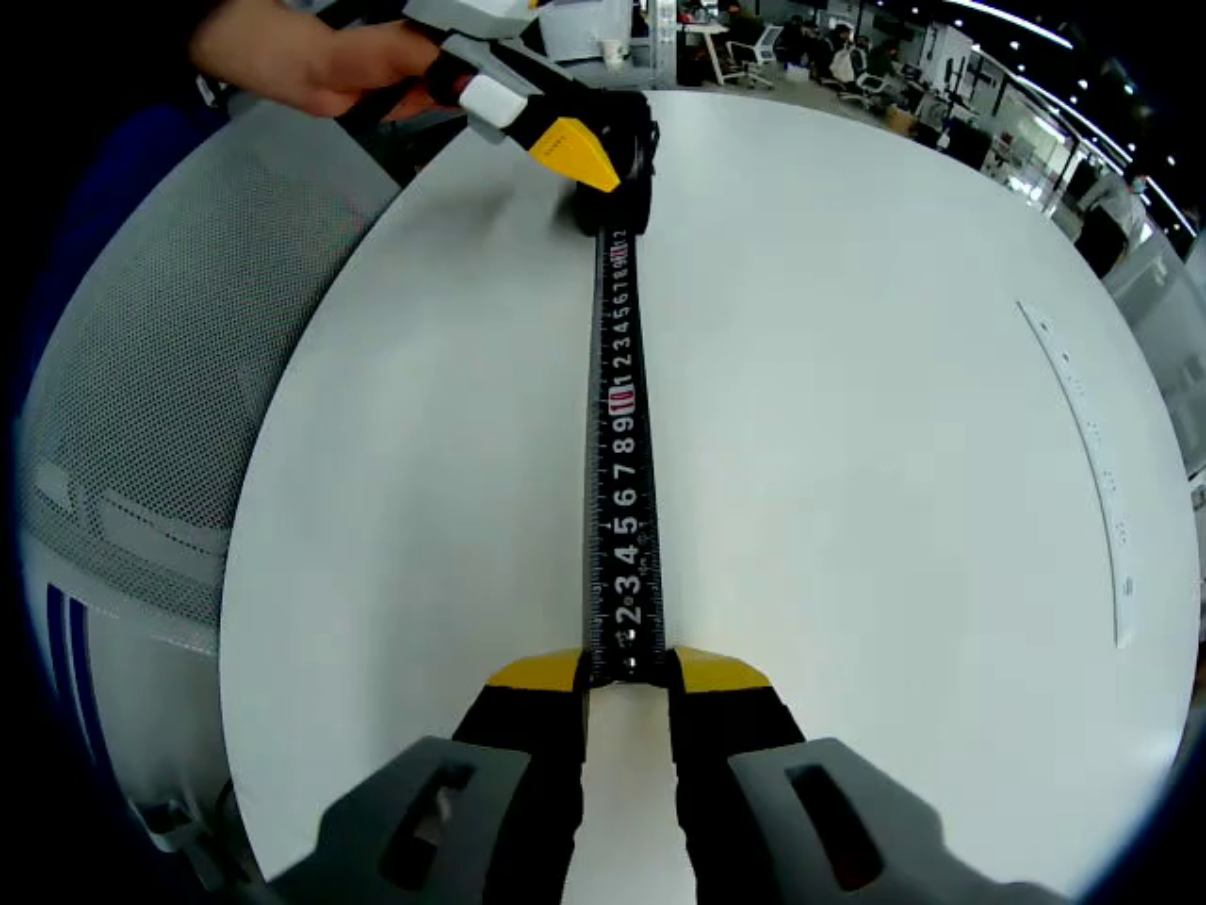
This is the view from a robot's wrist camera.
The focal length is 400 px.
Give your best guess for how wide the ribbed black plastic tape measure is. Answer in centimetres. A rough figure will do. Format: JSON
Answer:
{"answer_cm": 2}
